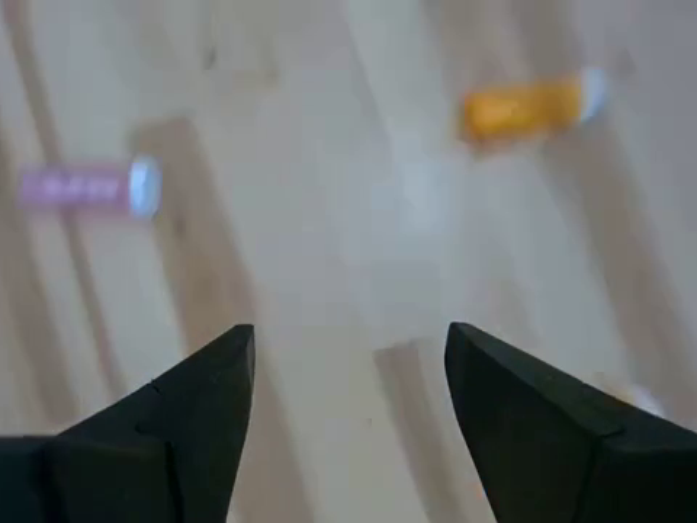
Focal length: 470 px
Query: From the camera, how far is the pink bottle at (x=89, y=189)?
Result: Roughly 0.219 m
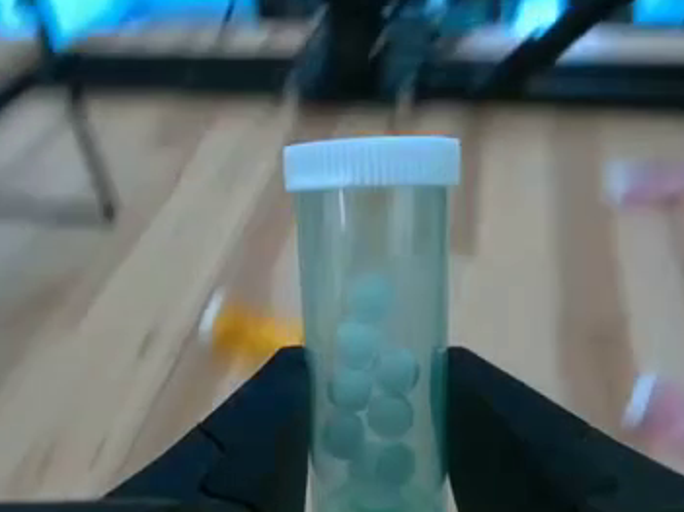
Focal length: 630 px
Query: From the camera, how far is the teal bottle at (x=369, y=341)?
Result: Roughly 0.088 m
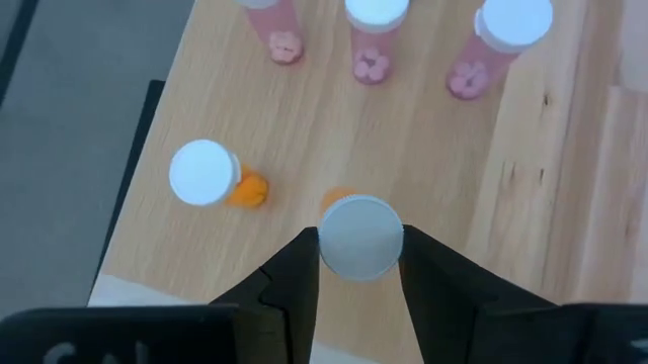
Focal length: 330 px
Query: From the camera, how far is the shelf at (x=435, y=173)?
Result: Roughly 0.181 m
